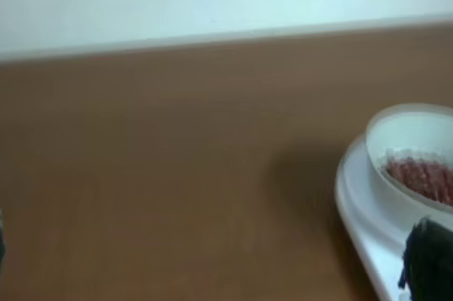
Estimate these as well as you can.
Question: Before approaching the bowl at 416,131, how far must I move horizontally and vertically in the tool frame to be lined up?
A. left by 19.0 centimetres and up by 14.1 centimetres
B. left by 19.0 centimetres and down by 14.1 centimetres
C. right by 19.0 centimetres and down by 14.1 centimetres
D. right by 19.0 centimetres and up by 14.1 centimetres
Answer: C. right by 19.0 centimetres and down by 14.1 centimetres

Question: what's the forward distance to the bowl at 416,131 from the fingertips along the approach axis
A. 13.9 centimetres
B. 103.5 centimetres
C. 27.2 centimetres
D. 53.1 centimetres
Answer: C. 27.2 centimetres

